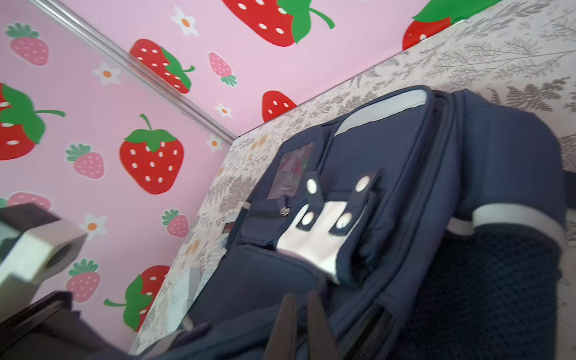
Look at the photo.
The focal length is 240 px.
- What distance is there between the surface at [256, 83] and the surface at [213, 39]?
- 131 millimeters
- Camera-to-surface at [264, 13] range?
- 448 millimeters
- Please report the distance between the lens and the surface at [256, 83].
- 618 millimeters
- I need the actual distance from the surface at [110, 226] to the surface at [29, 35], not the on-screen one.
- 475 millimeters
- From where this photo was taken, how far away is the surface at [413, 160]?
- 146 millimeters
